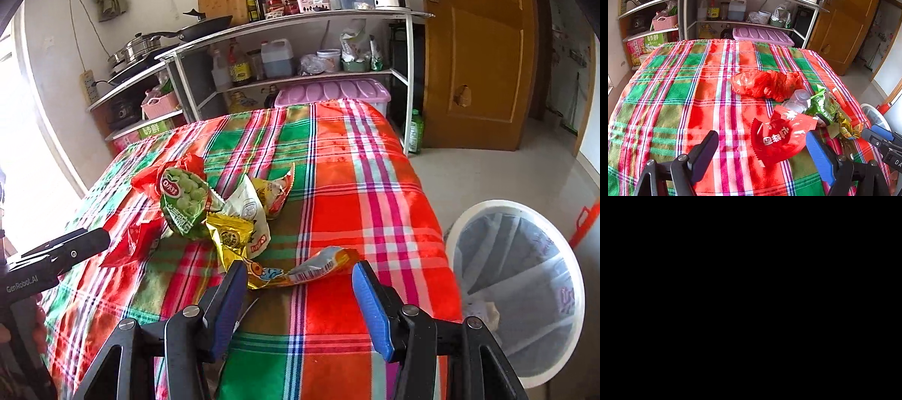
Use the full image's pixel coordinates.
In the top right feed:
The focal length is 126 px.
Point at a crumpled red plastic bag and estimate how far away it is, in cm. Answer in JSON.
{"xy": [767, 83], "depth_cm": 18.5}
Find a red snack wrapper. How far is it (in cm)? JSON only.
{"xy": [779, 136], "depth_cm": 15.1}
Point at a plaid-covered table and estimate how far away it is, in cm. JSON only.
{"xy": [661, 89], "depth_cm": 17.9}
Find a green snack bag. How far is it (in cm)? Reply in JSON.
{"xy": [824, 105], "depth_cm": 15.9}
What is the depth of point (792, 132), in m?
0.153
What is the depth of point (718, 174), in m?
0.118
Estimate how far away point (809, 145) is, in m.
0.098
